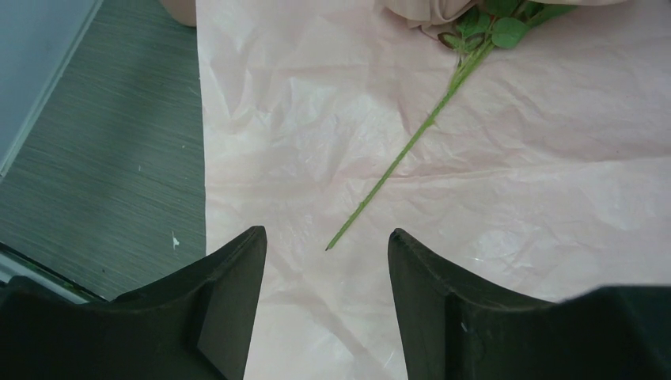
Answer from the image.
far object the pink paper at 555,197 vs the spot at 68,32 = spot at 68,32
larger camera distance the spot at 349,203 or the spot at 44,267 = spot at 44,267
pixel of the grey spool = not found
